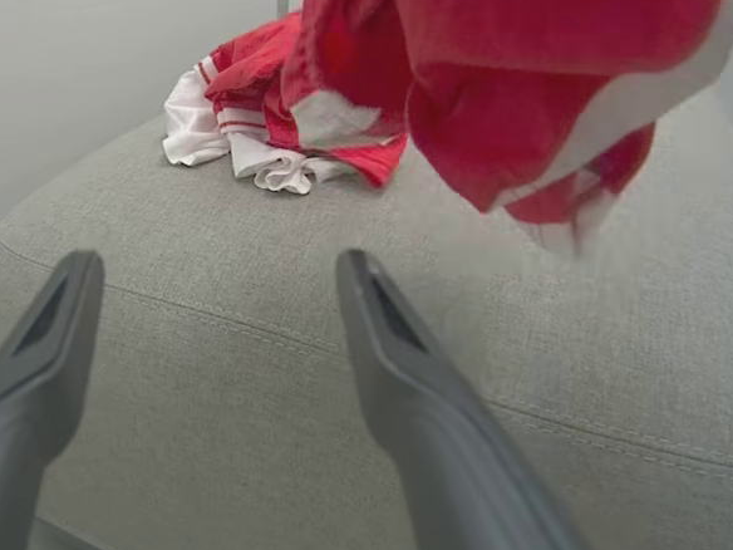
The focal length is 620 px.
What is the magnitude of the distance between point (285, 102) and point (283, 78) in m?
0.023

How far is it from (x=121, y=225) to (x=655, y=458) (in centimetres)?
31.3

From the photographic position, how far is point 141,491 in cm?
38.1

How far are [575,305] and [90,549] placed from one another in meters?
0.422

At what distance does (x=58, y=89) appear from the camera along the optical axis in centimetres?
76.4

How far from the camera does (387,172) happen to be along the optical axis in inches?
15.85

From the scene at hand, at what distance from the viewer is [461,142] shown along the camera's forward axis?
0.624 ft

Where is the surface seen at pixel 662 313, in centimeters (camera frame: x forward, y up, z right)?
(33.8, -1.8, 14.3)

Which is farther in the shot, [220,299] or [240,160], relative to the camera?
[240,160]

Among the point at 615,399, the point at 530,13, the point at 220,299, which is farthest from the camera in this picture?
the point at 220,299

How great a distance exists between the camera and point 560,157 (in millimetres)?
183

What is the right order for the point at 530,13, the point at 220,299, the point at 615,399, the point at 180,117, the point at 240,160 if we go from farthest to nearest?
the point at 180,117, the point at 240,160, the point at 220,299, the point at 615,399, the point at 530,13

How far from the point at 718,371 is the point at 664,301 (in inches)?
1.66

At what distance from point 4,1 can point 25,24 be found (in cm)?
4.2

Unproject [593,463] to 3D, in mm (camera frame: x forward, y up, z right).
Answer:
(296, -81, 96)

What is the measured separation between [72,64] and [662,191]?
722 mm

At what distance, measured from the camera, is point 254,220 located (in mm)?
381

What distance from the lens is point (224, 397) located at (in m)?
0.332

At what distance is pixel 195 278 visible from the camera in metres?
0.351

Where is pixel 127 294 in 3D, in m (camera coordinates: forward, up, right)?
(0.351, -0.013, -0.142)

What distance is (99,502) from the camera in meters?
0.408

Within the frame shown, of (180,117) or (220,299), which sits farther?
(180,117)
